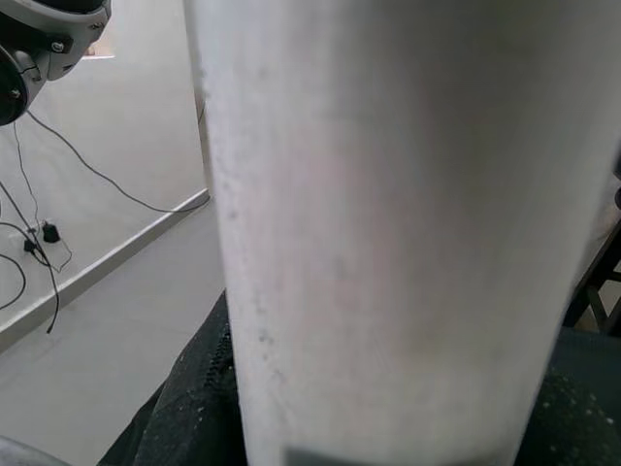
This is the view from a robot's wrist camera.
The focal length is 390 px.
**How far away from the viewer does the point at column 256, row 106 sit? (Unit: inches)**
2 in

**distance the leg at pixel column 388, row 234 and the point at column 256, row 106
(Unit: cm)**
2 cm

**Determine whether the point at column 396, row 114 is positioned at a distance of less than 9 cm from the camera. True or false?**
true

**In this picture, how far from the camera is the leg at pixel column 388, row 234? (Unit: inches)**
2 in

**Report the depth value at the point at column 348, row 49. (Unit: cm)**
4 cm

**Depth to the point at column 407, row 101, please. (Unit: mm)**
43 mm

